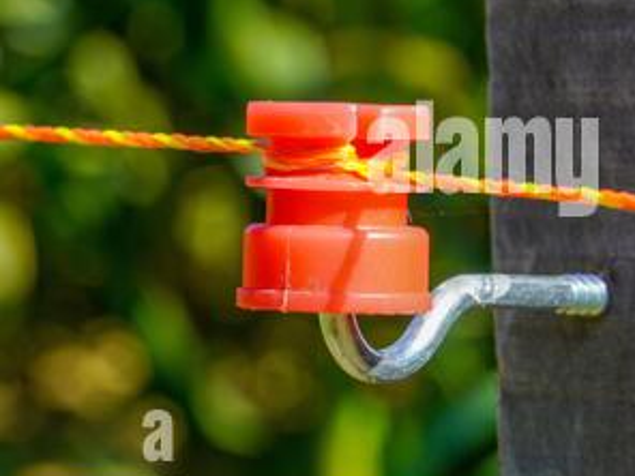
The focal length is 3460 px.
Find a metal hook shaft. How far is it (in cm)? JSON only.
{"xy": [451, 311], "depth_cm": 69.7}
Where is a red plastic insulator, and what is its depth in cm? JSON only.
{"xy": [333, 215], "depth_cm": 67.1}
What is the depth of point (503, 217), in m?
0.740
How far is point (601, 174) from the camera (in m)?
0.719
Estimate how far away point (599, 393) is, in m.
0.719
